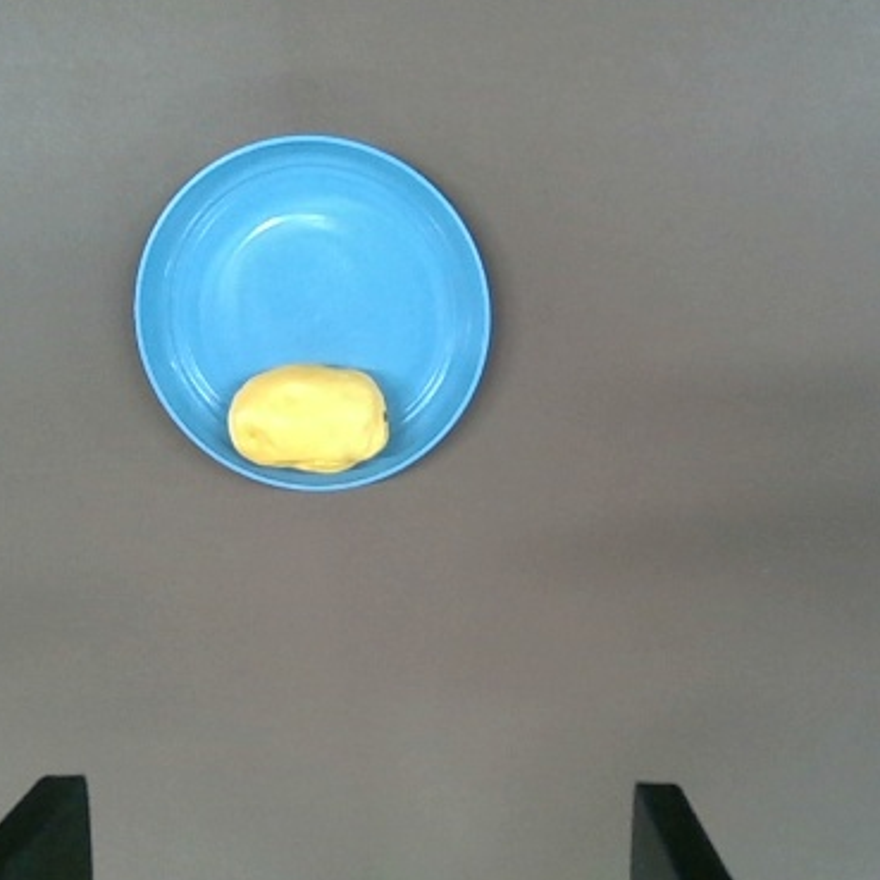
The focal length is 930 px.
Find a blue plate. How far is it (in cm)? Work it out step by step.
Position in the image: (311, 251)
Opposite edges: (137, 313), (490, 313)
Apparent span = 490 - 137 = 353 px
True span: about 19.8 cm
Distance from the camera = focal length * true span / apparent span = 930 * 19.8 / 353 = 52.2 cm
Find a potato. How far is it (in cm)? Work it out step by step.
Position in the image: (311, 418)
Opposite edges: (227, 418), (385, 418)
Apparent span = 385 - 227 = 158 px
True span: about 8.7 cm
Distance from the camera = focal length * true span / apparent span = 930 * 8.7 / 158 = 51.2 cm
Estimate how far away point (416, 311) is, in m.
0.54
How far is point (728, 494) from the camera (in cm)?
56.7
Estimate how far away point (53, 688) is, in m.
0.60
